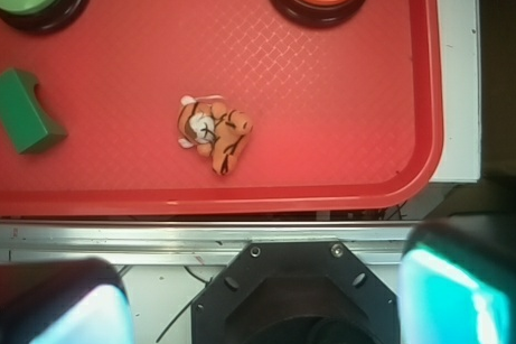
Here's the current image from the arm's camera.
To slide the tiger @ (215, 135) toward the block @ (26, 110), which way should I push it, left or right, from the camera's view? Left
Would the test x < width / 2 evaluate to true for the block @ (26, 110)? Yes
